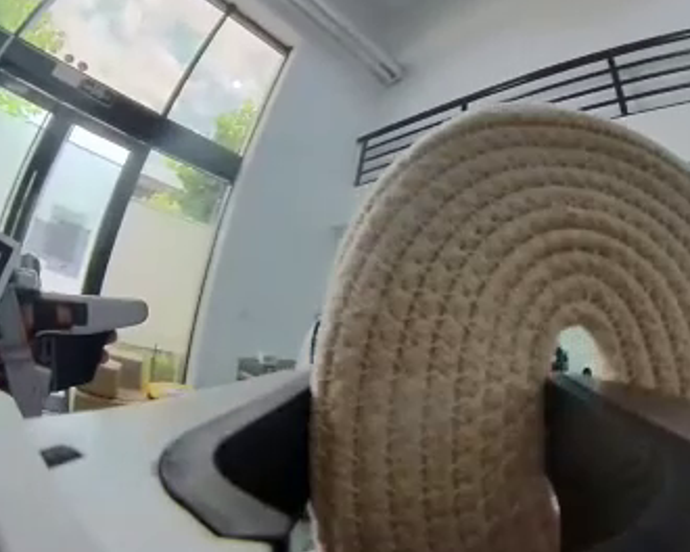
Is the surface at <647, 65> more remote from the camera than the surface at <220, 44>?
No.
Is the surface at <316, 99> more remote from the camera than the surface at <191, 189>?
Yes.
Estimate the camera's range to the surface at <446, 57>. Answer in meters. A rough figure will do. Digits only.
3.2
Estimate the distance between the camera and the surface at <408, 101>. Answer in meters. A rough figure will do. Digits only.
3.6
Tell me the distance from the camera to the surface at <346, 32>. Answer in meters. A rough figure will do. Digits only.
3.5
